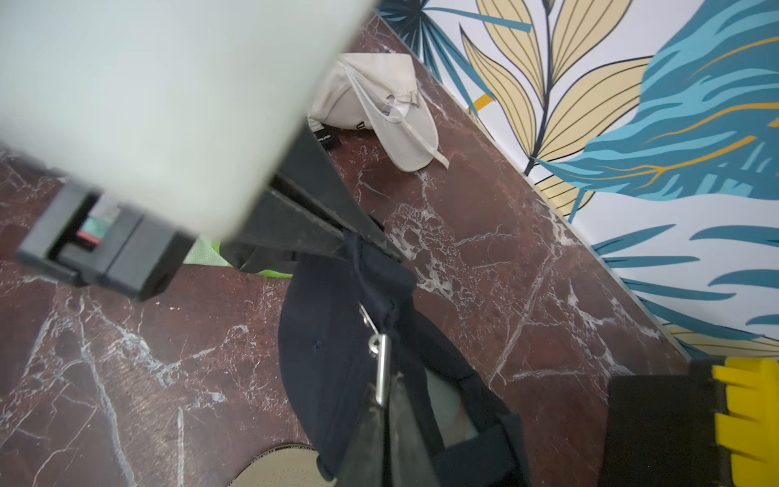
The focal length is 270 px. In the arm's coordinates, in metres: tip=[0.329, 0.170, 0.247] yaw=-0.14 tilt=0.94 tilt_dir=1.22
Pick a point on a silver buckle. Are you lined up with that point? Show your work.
Silver buckle: at (381, 362)
Spot straight below the gripper: (326, 385)
Offset right in the picture ≈ -0.004 m
Offset up in the picture ≈ 0.009 m
Picture right, in the arm's axes = (cos(yaw), sin(yaw)) = (cos(-0.14), sin(-0.14)) = (0.990, -0.140)
Picture up, in the arm's axes = (-sin(yaw), cos(yaw)) = (0.140, 0.990)
Move = offset right × picture right + offset up × picture up = -0.004 × (0.990, -0.140) + 0.009 × (0.140, 0.990) = (-0.003, 0.009) m
Target = tip + move = (0.329, 0.170) + (-0.003, 0.009) = (0.326, 0.179) m
Length of the move = √((-0.003)² + 0.009²) = 0.009 m
Lined up (within 0.02 m)? 0.009 < 0.02, so yes
